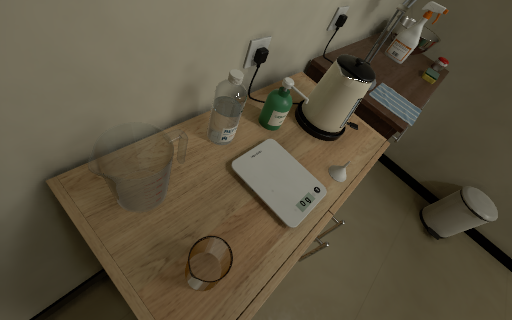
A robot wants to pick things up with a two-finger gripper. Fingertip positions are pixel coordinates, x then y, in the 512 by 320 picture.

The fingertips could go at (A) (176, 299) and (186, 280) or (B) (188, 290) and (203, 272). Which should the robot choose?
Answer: B

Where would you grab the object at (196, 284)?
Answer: [[192, 291], [202, 273]]

